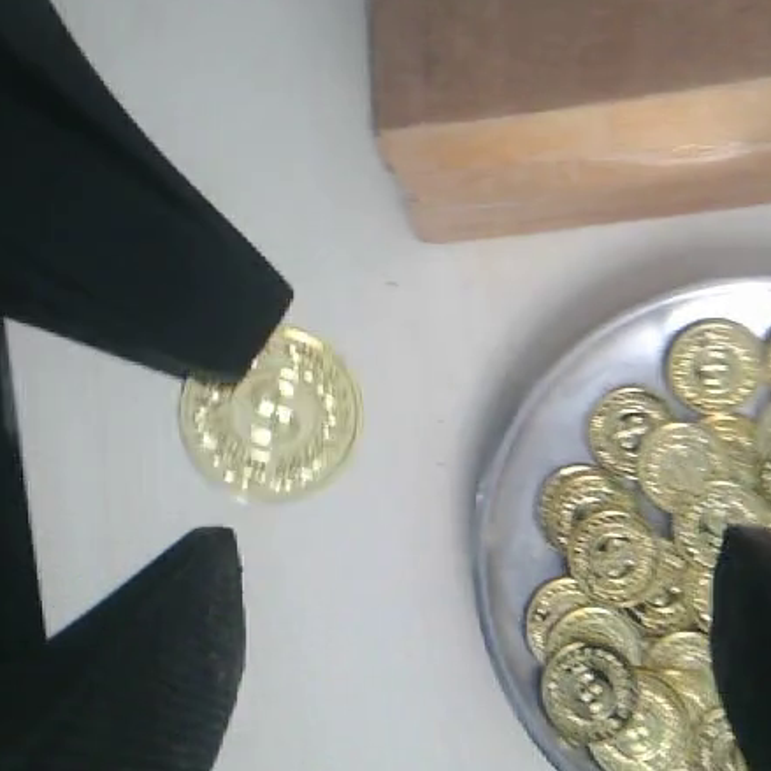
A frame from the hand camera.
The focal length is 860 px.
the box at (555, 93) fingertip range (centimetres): 16.0
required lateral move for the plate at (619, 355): right
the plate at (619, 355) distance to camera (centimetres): 32.4
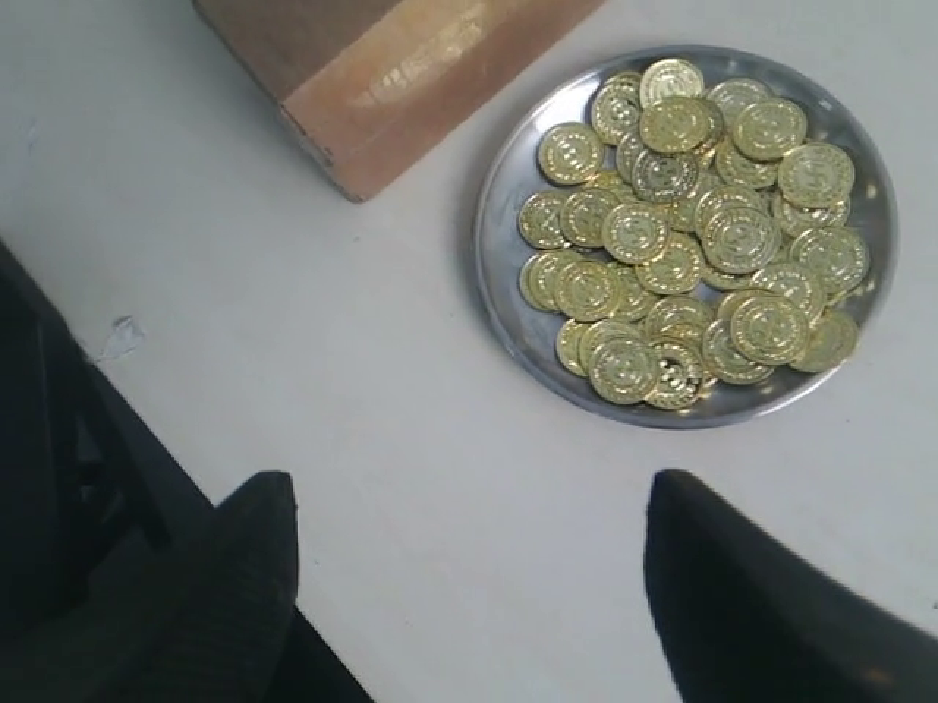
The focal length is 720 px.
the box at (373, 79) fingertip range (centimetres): 27.8
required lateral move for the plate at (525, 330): right
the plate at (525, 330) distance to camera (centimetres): 37.5
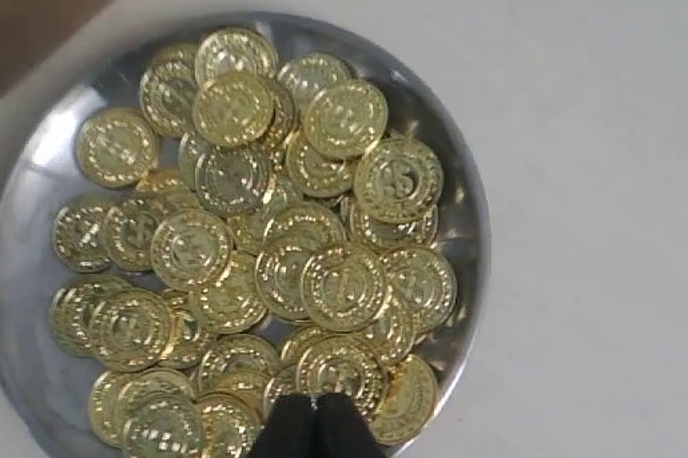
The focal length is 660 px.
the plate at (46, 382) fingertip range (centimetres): 18.0
